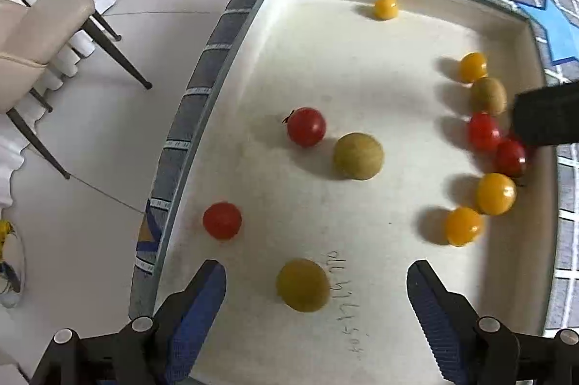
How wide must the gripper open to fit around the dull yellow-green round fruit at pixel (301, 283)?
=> 25 mm.
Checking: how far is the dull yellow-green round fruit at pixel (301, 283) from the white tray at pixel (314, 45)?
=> 157 mm.
